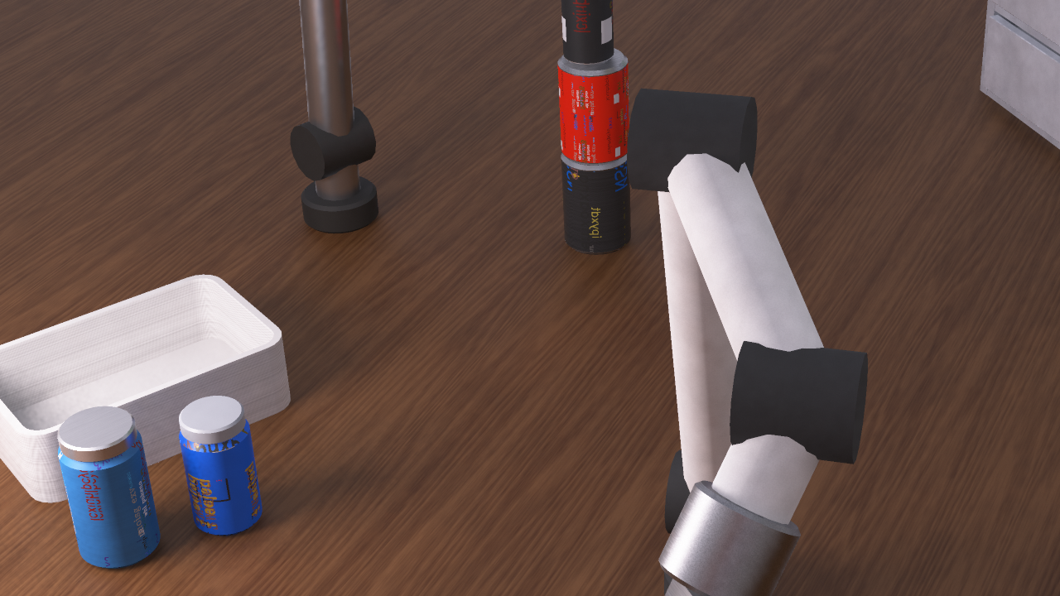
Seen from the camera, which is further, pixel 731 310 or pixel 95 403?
pixel 95 403

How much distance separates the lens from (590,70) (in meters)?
1.89

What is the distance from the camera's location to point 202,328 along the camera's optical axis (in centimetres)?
187.9

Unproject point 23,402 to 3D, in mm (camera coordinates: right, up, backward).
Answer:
(-497, -103, -1790)

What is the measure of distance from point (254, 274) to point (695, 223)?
949 mm

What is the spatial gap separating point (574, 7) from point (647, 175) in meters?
0.73

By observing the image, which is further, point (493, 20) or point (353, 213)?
point (493, 20)

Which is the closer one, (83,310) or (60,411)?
(60,411)

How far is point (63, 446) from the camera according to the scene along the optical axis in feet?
4.98

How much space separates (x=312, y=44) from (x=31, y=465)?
573 mm

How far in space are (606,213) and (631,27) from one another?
640mm

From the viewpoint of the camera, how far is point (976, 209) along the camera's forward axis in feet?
6.73

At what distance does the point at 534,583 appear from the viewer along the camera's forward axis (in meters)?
1.53

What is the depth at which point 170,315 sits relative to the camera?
185.0 cm

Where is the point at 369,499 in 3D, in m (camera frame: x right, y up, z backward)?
(-0.145, -0.182, -1.645)

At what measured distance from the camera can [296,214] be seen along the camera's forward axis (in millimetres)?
2117

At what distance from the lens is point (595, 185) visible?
1.96 meters

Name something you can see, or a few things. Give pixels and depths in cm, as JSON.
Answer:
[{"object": "bin", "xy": [132, 365], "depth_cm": 184.8}, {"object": "jar", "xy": [219, 465], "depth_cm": 156.3}]
